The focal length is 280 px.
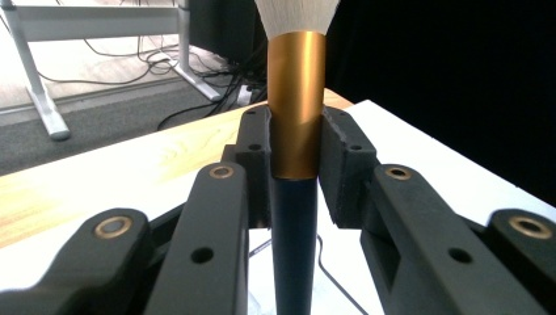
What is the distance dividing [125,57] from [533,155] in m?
2.10

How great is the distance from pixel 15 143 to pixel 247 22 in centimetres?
124.9

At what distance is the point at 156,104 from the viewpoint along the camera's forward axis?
1521mm

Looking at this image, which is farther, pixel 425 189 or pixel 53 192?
pixel 53 192

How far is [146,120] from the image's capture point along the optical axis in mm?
1394

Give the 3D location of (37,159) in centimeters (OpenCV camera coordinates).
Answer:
(-90.0, 1.0, 105.8)

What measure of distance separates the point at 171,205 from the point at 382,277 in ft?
0.71

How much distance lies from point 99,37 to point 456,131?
1.58 m

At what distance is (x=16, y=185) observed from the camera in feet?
0.84

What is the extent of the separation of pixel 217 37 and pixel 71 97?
2.926ft

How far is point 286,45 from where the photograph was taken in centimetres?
10.1

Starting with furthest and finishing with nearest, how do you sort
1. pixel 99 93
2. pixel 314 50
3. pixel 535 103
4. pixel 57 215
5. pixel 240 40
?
pixel 240 40
pixel 99 93
pixel 535 103
pixel 57 215
pixel 314 50

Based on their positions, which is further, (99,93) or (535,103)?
(99,93)

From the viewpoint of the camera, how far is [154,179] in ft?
0.97

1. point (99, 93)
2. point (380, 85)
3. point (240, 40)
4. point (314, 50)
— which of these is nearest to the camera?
point (314, 50)

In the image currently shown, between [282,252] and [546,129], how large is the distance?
755 mm

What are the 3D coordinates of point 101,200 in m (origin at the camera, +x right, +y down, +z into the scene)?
(-0.162, 0.040, 0.262)

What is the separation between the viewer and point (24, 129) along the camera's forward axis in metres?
1.16

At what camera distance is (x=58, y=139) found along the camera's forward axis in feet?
3.79

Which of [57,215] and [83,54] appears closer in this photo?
[57,215]

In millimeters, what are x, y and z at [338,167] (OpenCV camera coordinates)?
(19, 3, 87)

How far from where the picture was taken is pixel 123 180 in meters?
0.28

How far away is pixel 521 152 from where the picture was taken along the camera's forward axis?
2.111 feet
